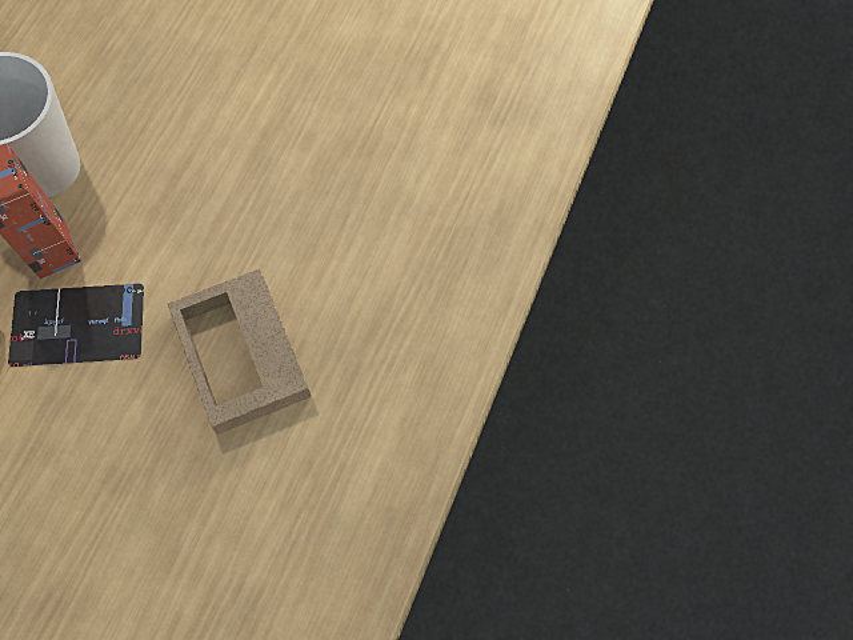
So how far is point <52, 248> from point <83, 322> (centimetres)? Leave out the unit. 5
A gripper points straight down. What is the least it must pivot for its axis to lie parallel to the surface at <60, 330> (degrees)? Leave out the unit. 90
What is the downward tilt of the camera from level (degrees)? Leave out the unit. 68
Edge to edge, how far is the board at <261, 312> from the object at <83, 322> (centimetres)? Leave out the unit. 2
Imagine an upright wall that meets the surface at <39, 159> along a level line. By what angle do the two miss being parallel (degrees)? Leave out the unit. 7
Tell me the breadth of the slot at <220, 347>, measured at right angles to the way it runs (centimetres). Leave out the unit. 3
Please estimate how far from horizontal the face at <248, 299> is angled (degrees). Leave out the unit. 0
